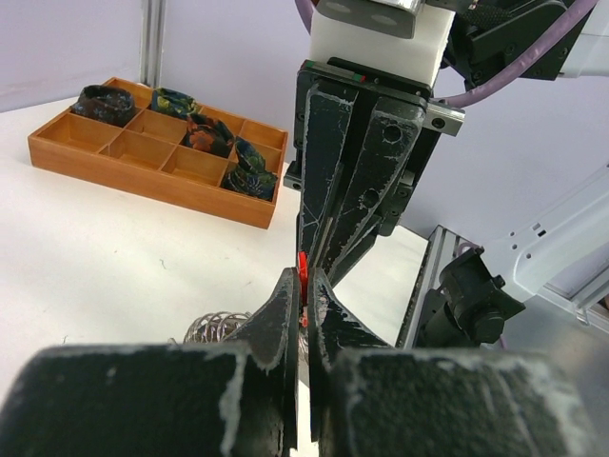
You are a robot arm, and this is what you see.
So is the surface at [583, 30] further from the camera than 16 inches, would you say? Nope.
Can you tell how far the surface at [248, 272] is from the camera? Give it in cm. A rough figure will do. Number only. 51
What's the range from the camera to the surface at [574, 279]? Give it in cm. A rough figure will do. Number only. 69
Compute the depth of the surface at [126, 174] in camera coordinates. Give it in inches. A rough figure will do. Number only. 21
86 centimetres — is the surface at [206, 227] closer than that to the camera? Yep.
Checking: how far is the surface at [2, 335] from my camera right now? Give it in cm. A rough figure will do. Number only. 35
